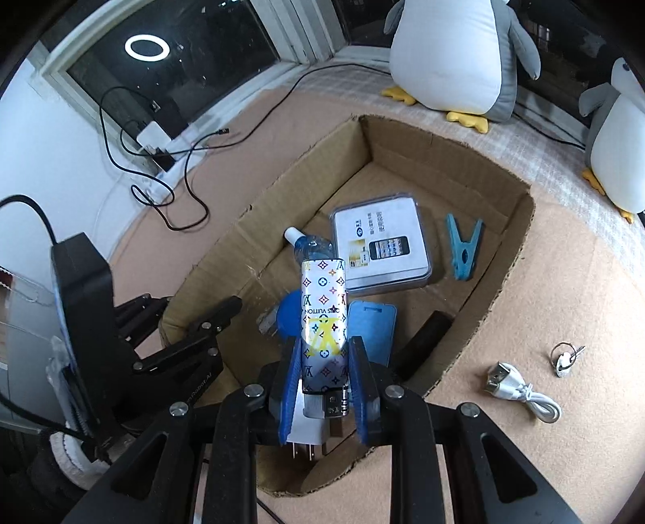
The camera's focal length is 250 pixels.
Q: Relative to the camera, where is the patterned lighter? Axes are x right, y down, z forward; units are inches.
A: (0.0, 1.8, 4.4)
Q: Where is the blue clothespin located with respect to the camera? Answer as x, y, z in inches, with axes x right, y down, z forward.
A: (4.2, -0.8, 6.6)
